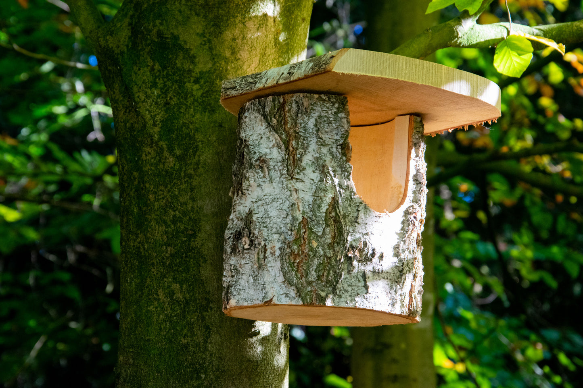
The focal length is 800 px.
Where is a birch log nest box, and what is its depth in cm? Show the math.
Pixel: (337, 184)
Endpoints: (277, 321), (395, 56)
Size in pixels = √((395 − 277)² + (321 − 56)²) = 290 px
Physical size ≈ 25.1 cm
Distance from the camera = focal length × physical size ÷ size in pixels = 800 × 25.1 ÷ 290 = 69.2 cm
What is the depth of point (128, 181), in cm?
77.2
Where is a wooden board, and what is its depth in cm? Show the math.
Pixel: (377, 88)
Endpoints: (225, 81), (498, 99)
Size in pixels = √((498 − 225)² + (99 − 81)²) = 274 px
Physical size ≈ 23.5 cm
Distance from the camera = focal length × physical size ÷ size in pixels = 800 × 23.5 ÷ 274 = 68.6 cm
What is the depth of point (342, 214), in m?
0.681
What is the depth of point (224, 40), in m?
0.771
